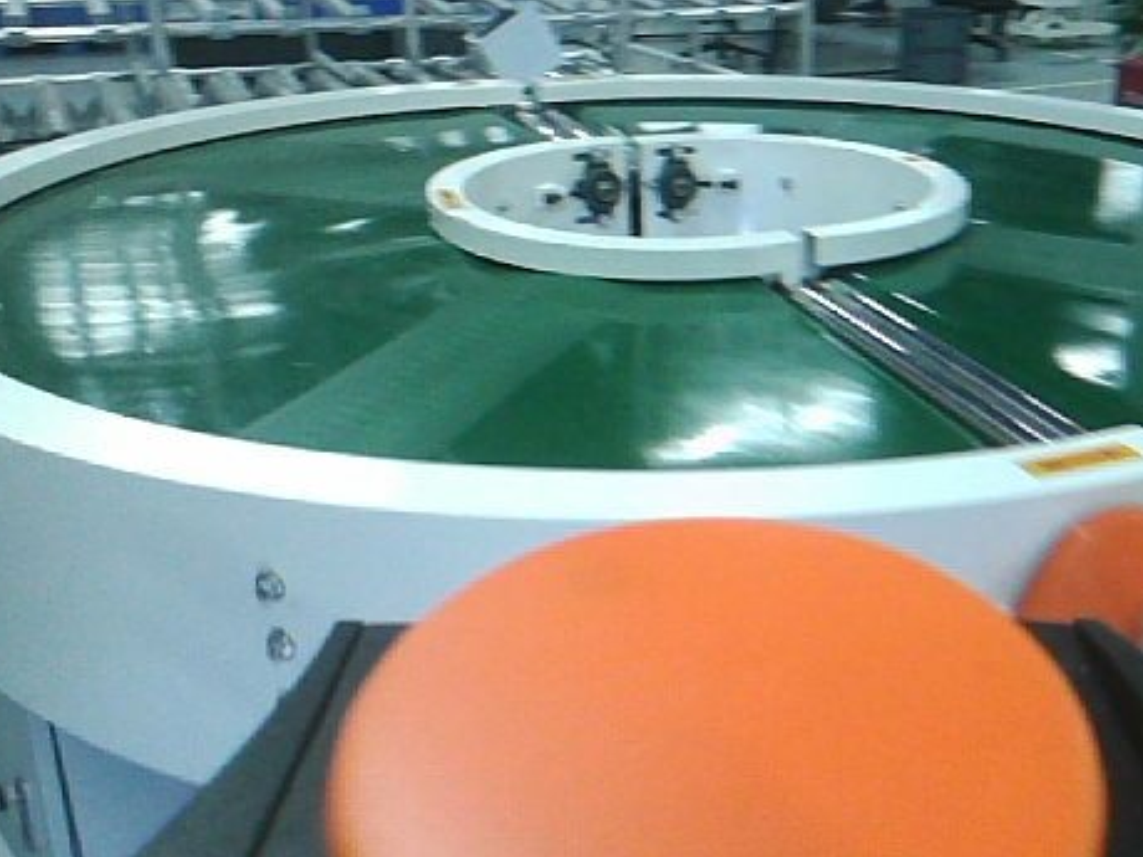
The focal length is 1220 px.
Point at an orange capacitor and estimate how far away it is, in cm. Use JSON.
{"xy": [719, 758], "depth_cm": 8.1}
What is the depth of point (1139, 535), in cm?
70.5
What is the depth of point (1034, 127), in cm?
198.0
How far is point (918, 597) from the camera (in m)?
0.099
